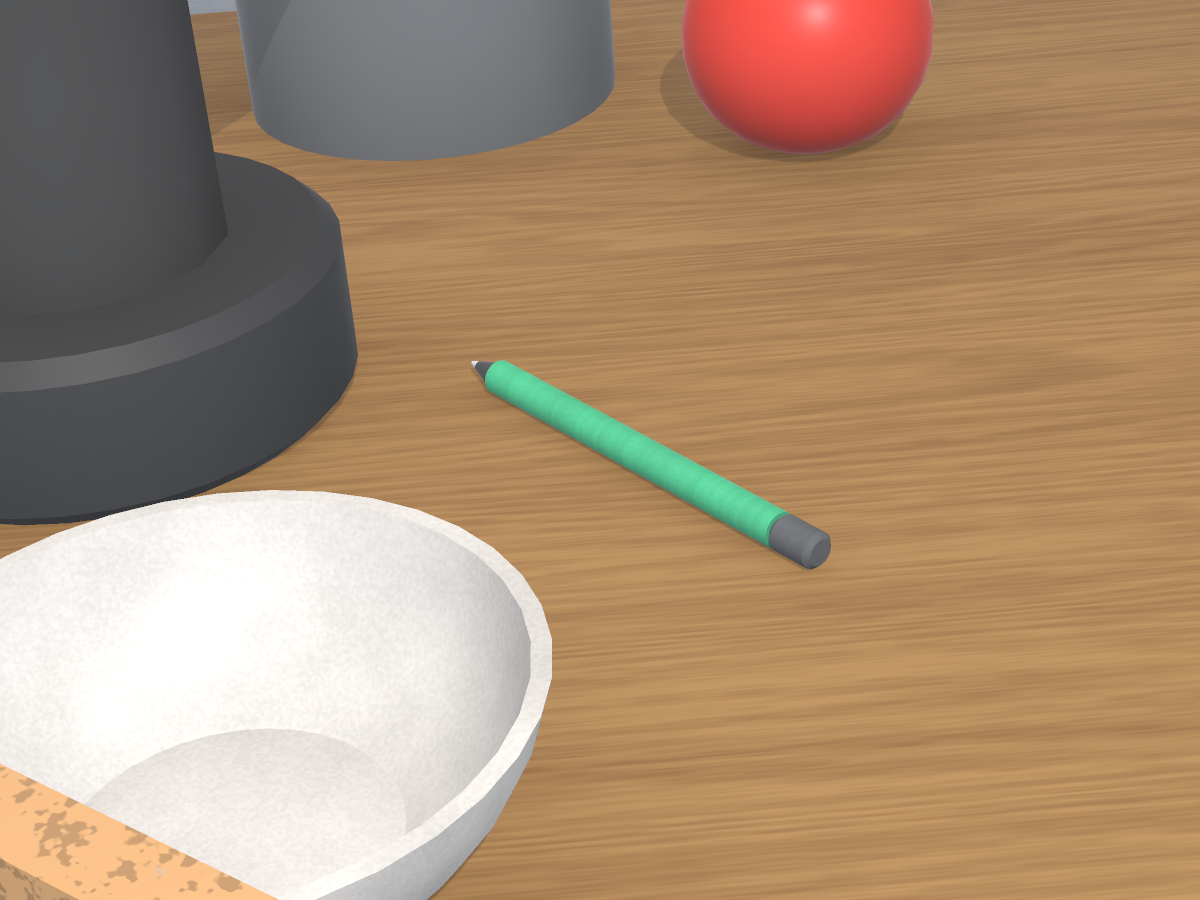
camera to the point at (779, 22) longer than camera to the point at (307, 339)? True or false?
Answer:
True
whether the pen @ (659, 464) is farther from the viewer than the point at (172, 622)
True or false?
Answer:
True
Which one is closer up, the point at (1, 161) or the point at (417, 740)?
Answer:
The point at (417, 740)
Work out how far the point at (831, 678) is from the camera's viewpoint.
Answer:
32.4 centimeters
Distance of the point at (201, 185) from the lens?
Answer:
38.9 centimeters
